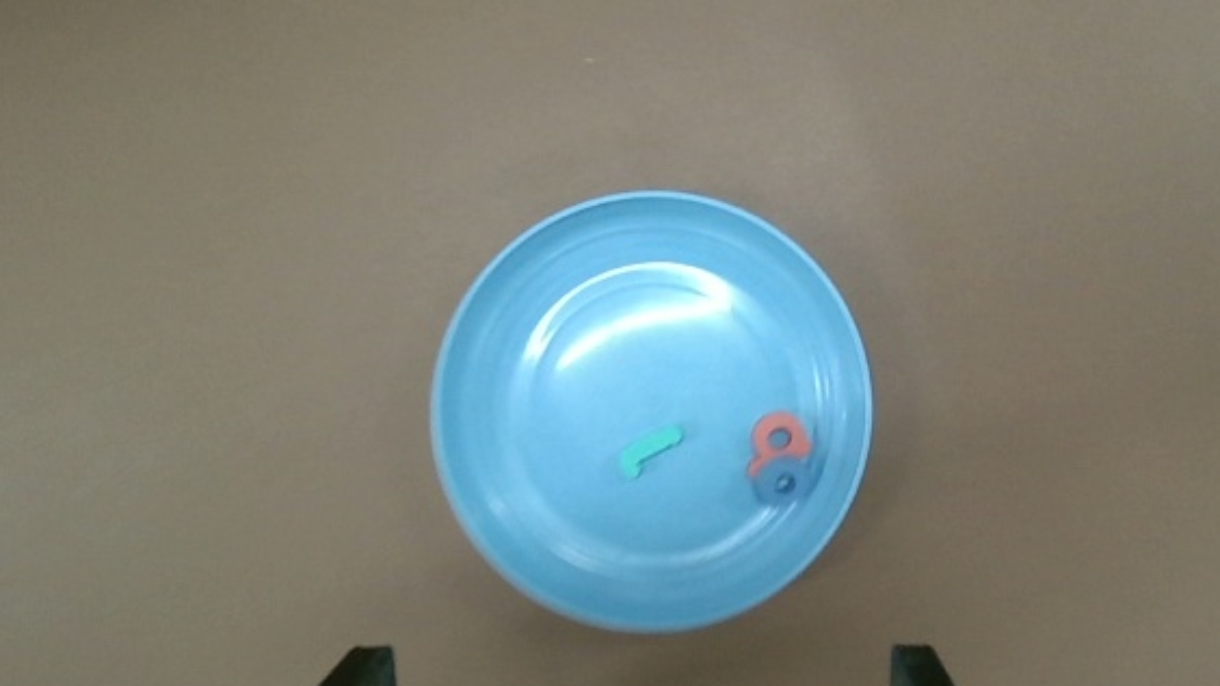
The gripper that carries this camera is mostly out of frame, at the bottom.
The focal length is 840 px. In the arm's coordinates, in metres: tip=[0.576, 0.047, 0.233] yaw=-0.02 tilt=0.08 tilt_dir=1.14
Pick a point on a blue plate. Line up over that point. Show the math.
Blue plate: at (650, 446)
Going straight down, the gripper lands at: (662, 474)
Error right in the picture ≈ -0.005 m
Error up in the picture ≈ 0.014 m
Picture right, in the arm's axes = (cos(yaw), sin(yaw)) = (cos(-0.02), sin(-0.02)) = (1.000, -0.020)
Picture up, in the arm's axes = (-sin(yaw), cos(yaw)) = (0.020, 1.000)
Move = error right × picture right + error up × picture up = -0.005 × (1.000, -0.020) + 0.014 × (0.020, 1.000) = (-0.005, 0.014) m
New position = tip + move = (0.576, 0.047) + (-0.005, 0.014) = (0.571, 0.061) m
Distance to move = √((-0.005)² + 0.014²) = 0.015 m
Already lined up (within 0.02 m)? 0.015 < 0.02, so yes
